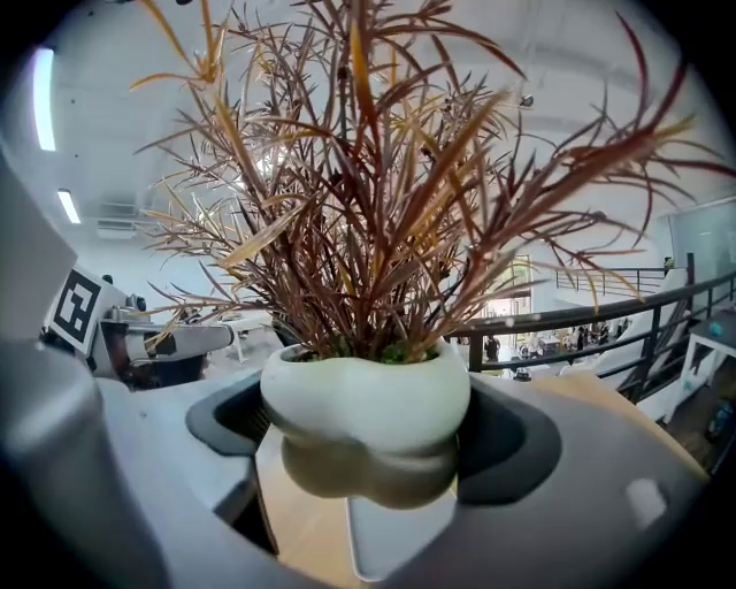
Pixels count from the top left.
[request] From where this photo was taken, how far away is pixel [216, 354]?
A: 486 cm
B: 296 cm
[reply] B: 296 cm
